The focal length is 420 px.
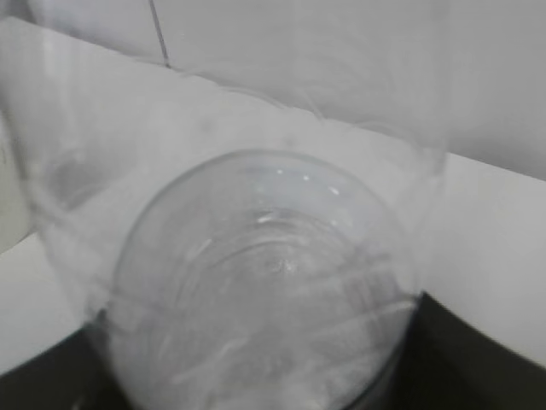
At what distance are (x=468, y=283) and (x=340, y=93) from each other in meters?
0.184

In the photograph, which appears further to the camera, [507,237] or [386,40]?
[386,40]

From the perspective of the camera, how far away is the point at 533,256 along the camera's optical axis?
8.50 inches

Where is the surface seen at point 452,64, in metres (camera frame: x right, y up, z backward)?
(0.114, 0.080, -0.272)

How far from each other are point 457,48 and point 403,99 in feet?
0.175

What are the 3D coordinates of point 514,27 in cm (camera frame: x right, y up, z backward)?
(13.5, 9.1, -23.8)

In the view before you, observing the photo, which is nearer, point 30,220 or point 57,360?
point 57,360

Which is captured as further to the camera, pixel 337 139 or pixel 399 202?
pixel 337 139

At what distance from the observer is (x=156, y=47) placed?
1.473 ft

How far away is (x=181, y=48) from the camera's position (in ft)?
1.391

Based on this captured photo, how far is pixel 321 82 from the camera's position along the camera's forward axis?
34.4 centimetres

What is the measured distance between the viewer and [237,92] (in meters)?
0.389

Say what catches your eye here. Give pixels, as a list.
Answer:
- bottle (256, 283)

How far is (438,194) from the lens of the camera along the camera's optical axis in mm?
258

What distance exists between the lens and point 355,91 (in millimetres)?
329

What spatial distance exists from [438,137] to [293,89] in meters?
0.127

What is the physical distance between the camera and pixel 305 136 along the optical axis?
323mm

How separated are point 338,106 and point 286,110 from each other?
0.147 ft
